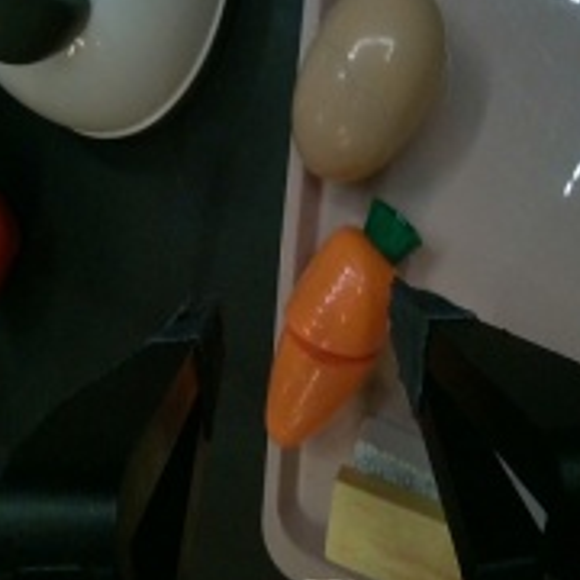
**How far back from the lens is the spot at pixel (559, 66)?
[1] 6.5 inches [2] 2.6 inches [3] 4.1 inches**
[1] 6.5 inches

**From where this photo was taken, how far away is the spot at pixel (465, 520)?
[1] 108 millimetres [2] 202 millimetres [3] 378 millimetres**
[1] 108 millimetres

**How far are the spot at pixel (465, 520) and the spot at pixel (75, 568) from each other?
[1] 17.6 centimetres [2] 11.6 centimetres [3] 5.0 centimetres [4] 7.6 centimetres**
[4] 7.6 centimetres

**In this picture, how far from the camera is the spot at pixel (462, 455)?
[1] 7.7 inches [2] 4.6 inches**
[2] 4.6 inches

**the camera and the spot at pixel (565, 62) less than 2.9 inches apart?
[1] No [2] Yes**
[1] No

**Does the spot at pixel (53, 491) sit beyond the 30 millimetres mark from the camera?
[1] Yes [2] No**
[1] Yes

